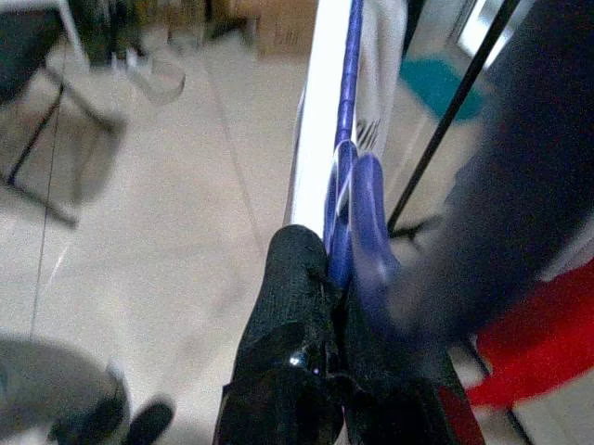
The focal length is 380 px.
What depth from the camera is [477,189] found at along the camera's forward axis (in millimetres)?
64

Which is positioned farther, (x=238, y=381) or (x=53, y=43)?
(x=53, y=43)

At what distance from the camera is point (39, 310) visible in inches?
34.57

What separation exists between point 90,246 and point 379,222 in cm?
106.2

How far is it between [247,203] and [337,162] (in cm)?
101.3

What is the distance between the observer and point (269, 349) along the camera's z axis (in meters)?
0.060

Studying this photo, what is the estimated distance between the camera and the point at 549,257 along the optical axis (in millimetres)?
60

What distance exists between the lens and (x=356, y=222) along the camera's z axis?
0.270 feet

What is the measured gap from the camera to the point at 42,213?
3.404 feet

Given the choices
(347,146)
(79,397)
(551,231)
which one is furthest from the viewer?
(79,397)

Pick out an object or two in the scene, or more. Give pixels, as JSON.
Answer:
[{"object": "purple hanger", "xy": [355, 198]}]

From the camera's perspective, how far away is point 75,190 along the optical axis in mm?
1096

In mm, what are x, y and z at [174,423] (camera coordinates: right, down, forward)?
(-237, 411, 760)

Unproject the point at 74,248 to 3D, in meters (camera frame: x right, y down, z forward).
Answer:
(-0.567, 0.073, 0.979)

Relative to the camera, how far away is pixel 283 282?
2.80 inches

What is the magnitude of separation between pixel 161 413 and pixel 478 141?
2.750ft

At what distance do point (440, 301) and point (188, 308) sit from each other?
2.949 ft

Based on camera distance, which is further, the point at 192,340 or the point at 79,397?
the point at 192,340
